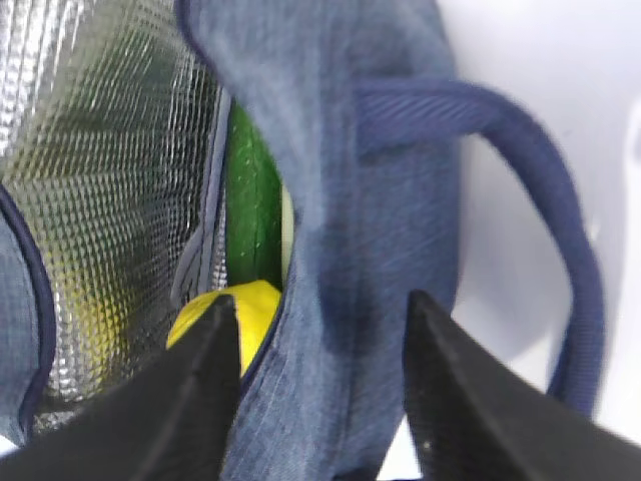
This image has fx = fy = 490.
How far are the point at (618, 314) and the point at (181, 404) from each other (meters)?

0.150 m

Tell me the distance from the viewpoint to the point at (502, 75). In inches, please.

8.7 in

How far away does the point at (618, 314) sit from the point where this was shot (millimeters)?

167 mm

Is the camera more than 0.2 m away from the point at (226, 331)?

No

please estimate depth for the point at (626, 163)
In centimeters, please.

16.8 cm

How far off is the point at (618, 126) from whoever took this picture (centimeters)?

17.2 cm

